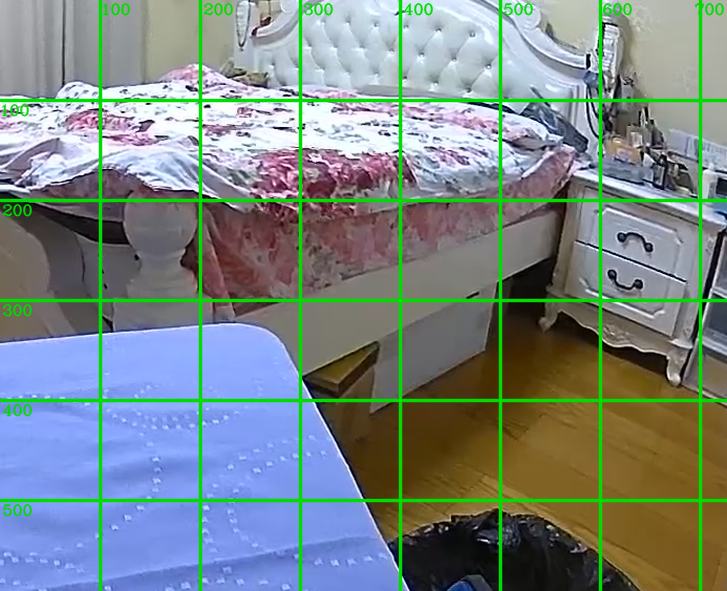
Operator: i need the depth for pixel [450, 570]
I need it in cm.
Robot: approximately 48 cm
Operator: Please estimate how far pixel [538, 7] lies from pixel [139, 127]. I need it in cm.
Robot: approximately 180 cm
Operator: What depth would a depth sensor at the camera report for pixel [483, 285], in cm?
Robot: approximately 173 cm
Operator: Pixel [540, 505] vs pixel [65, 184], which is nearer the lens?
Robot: pixel [65, 184]
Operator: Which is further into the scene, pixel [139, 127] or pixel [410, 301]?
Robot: pixel [410, 301]
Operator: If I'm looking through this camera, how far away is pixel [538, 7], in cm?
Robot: approximately 229 cm
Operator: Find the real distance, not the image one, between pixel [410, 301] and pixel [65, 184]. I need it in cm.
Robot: approximately 81 cm
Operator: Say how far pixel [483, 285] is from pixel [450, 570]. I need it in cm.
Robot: approximately 130 cm
